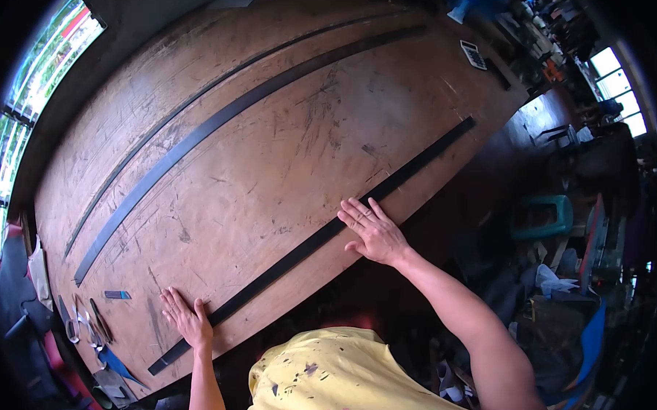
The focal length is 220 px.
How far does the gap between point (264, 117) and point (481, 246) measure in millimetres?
1488

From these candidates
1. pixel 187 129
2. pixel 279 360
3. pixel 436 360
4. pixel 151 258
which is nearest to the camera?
pixel 279 360

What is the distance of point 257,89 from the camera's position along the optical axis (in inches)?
20.60

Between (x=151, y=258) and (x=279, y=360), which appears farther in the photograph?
(x=151, y=258)

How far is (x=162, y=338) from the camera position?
1.312ft

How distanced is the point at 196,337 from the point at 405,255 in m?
0.511

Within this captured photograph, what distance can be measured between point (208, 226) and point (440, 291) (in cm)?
50.7

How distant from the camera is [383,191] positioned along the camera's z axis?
1.707 ft

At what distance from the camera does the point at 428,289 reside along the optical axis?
36.8 cm

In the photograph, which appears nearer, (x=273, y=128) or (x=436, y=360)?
(x=273, y=128)

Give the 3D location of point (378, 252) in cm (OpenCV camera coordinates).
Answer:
(10.7, 10.0, 46.4)

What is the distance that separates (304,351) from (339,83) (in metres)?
0.624

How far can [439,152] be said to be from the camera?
21.64 inches

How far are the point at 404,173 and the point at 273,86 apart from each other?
16.08 inches

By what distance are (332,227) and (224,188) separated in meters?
0.269

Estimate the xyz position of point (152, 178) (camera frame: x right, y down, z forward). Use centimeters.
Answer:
(-46.8, -8.0, 45.9)

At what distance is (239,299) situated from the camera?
45.3 cm

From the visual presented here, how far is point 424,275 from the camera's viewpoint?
0.389 metres

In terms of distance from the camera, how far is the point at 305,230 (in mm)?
492

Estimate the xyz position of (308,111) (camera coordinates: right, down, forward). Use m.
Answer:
(-0.048, -0.235, 0.528)

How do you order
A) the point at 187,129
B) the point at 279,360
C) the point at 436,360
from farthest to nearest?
1. the point at 436,360
2. the point at 187,129
3. the point at 279,360

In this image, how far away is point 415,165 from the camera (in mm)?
540

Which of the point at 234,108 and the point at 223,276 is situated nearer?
the point at 223,276
